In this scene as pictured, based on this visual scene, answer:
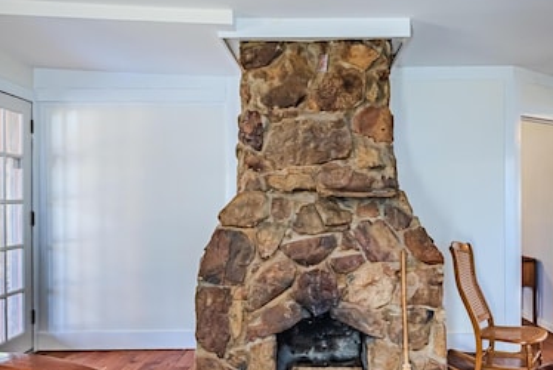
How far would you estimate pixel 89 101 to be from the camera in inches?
148

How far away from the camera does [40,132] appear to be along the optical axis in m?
3.77

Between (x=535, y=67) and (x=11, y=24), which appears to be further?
(x=535, y=67)

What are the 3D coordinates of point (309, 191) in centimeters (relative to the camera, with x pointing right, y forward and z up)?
(19, 260, -4)

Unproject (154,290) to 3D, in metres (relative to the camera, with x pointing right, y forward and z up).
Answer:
(-0.93, 3.73, -0.82)

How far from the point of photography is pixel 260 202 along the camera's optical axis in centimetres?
261

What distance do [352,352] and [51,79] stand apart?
2.98 metres

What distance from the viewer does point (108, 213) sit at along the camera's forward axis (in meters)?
3.75

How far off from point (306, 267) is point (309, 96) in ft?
3.13

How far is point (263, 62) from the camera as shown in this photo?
273 cm

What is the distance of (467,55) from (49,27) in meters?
2.65

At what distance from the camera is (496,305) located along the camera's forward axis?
346 cm

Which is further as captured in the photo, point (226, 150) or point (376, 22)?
point (226, 150)

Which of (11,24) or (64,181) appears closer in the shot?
(11,24)

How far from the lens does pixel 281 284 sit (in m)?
2.54

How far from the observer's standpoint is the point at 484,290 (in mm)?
3475

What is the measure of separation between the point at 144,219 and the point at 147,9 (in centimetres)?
167

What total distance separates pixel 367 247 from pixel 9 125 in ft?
8.77

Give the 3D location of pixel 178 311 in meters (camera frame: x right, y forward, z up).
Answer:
(-0.75, 3.72, -0.99)

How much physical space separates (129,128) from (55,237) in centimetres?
101

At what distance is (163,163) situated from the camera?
373 centimetres
